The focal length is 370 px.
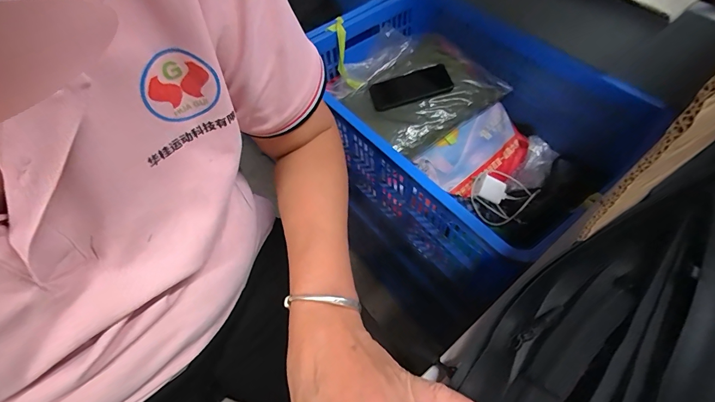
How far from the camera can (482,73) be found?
796 millimetres

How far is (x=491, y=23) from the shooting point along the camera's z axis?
0.79 meters

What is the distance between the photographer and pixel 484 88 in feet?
2.58

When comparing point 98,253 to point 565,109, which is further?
point 565,109

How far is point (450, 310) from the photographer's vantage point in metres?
0.75

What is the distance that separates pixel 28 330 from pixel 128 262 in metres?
0.06

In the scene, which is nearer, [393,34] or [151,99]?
[151,99]

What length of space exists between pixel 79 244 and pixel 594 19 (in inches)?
28.70

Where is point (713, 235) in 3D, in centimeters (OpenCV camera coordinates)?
(23.4, 2.2, 24.5)

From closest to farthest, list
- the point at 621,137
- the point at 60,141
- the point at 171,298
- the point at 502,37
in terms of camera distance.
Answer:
the point at 60,141 → the point at 171,298 → the point at 621,137 → the point at 502,37

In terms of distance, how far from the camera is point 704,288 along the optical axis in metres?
0.23

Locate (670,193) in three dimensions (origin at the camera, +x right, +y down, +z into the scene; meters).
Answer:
(0.216, -0.005, 0.257)

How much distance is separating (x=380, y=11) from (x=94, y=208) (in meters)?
0.87

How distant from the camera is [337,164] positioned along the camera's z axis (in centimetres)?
38.0

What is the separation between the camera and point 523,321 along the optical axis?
265 millimetres

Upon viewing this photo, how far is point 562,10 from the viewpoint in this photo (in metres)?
0.63

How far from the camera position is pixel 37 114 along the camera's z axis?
16.9cm

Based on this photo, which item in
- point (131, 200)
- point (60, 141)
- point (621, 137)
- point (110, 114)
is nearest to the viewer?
point (60, 141)

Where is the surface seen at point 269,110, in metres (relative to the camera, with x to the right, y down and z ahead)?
(-0.074, -0.076, 0.315)

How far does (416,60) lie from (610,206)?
2.456 feet

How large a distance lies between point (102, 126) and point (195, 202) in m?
0.08

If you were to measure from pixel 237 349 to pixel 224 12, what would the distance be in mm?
370

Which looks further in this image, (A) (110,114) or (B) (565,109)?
(B) (565,109)
